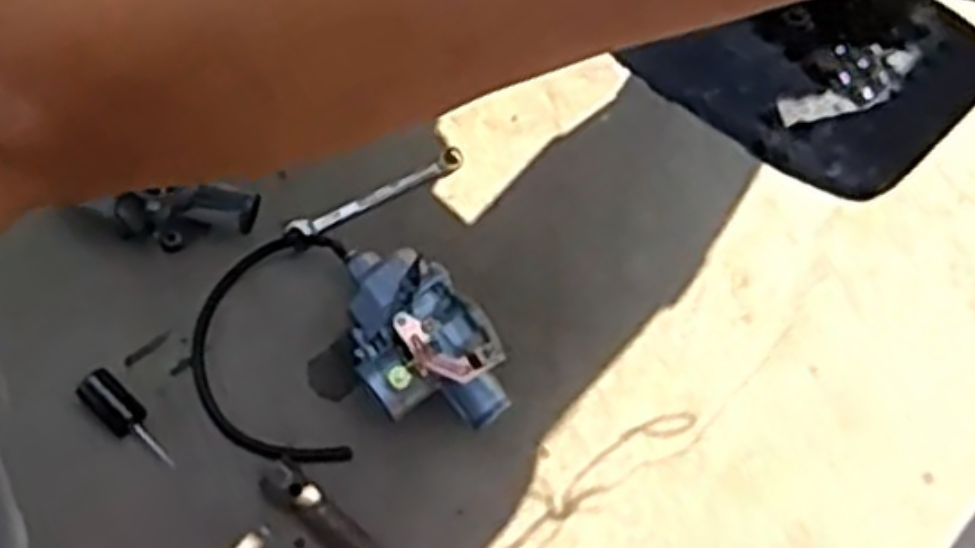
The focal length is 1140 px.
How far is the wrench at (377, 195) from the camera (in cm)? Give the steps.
Opposite edges: (296, 233), (461, 155)
Real span across the line of sight ≈ 12.4 cm
Span in pixels = √((461 − 296)² + (233 − 155)²) = 183 px
Depth = focal length × real span ÷ span in pixels = 1140 × 12.4 ÷ 183 = 77.2 cm
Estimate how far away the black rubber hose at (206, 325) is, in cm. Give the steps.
Opposite edges: (282, 233), (299, 465)
Real span across the line of sight ≈ 14.9 cm
Span in pixels = √((299 − 282)² + (465 − 233)²) = 233 px
Depth = focal length × real span ÷ span in pixels = 1140 × 14.9 ÷ 233 = 72.9 cm
